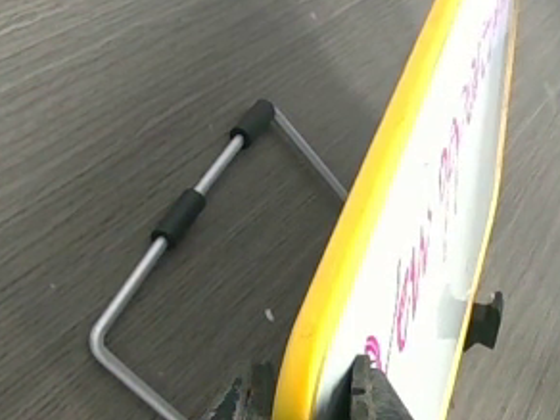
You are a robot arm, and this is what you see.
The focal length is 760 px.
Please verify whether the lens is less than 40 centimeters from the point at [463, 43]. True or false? True
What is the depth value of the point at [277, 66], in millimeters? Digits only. 372
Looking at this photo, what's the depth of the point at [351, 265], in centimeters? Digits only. 12.6
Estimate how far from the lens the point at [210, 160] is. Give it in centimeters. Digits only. 32.0
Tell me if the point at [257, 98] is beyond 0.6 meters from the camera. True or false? False
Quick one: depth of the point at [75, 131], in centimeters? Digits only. 28.0
